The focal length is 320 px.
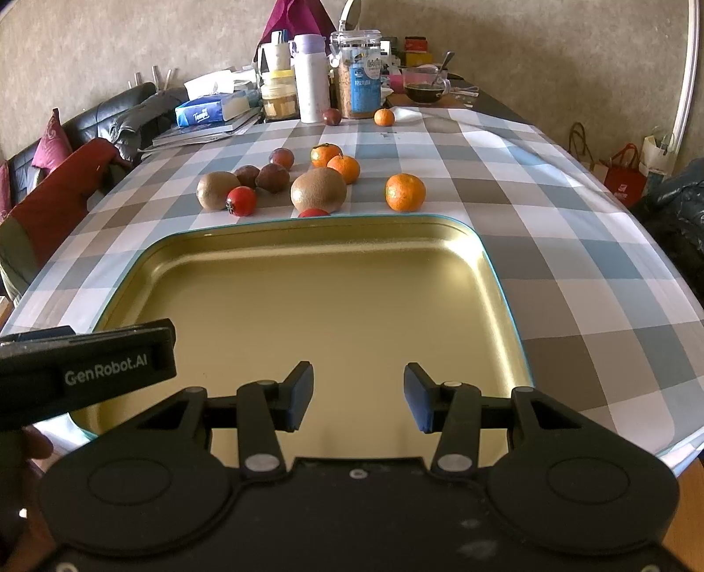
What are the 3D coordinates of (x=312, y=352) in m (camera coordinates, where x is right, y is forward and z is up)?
(-0.033, 0.221, -0.044)

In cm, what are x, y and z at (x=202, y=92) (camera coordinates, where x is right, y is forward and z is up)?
(-39.0, 63.7, 48.4)

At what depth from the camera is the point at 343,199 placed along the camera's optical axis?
33.2cm

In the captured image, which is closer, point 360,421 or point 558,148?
point 360,421

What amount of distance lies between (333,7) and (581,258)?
5.525 ft

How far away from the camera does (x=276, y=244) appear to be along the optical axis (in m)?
0.296

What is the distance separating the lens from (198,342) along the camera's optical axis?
0.754 feet

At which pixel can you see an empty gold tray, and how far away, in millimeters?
(479, 246), 253 millimeters

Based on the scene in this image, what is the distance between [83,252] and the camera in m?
0.340

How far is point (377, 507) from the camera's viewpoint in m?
0.045

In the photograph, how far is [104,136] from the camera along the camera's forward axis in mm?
1357

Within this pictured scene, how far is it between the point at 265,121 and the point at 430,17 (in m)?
1.268

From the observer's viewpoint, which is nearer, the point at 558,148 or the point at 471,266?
the point at 471,266

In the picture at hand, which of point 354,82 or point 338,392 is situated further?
point 354,82

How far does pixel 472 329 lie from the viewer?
22.7 centimetres

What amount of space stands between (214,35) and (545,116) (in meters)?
1.934

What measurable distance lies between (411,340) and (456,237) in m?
0.106

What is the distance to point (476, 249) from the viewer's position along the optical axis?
0.851 feet
